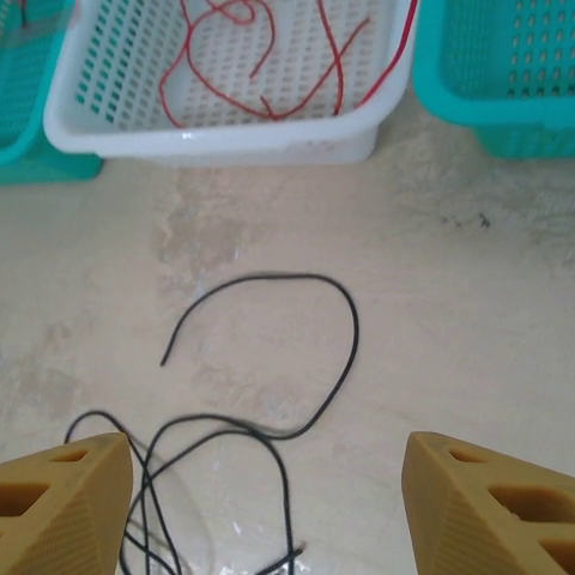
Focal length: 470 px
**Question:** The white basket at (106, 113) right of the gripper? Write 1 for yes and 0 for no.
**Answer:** 0

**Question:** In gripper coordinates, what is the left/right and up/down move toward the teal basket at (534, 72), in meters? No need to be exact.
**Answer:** right 0.18 m; up 0.06 m

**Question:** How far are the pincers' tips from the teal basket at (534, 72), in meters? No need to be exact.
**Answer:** approx. 0.35 m

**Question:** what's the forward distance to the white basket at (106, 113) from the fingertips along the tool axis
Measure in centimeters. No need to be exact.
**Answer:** approx. 34 cm

